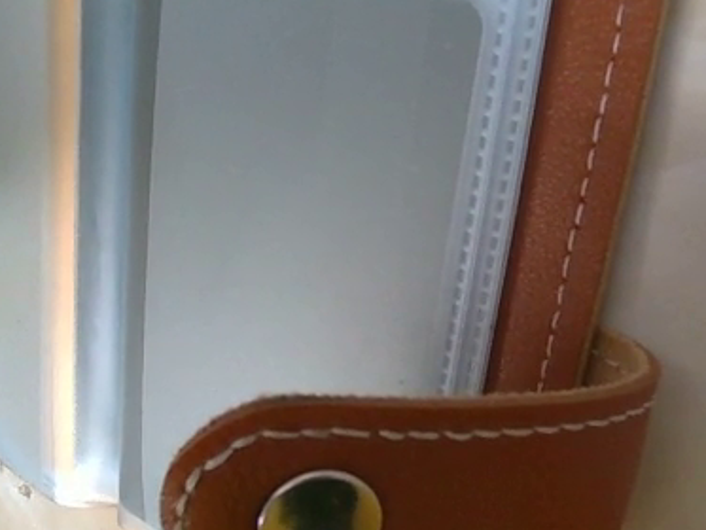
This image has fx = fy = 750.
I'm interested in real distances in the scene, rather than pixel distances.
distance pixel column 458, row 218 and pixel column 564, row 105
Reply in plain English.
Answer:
The estimated distance from pixel column 564, row 105 to pixel column 458, row 218 is 0.016 m.
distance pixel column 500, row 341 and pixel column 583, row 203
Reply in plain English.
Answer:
The estimated distance from pixel column 583, row 203 to pixel column 500, row 341 is 0.017 m.
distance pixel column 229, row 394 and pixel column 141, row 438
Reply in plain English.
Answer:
The estimated distance from pixel column 141, row 438 to pixel column 229, row 394 is 0.023 m.
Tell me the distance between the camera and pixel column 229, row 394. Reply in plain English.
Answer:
In this image, the depth of pixel column 229, row 394 is roughly 0.105 m.
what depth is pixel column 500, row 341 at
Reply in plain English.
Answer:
Measured from the camera, pixel column 500, row 341 is 0.079 m away.
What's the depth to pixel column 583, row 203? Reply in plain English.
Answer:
The depth at pixel column 583, row 203 is 0.074 m.
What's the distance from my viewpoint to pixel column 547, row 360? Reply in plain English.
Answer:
Pixel column 547, row 360 sits 0.078 m from the camera.
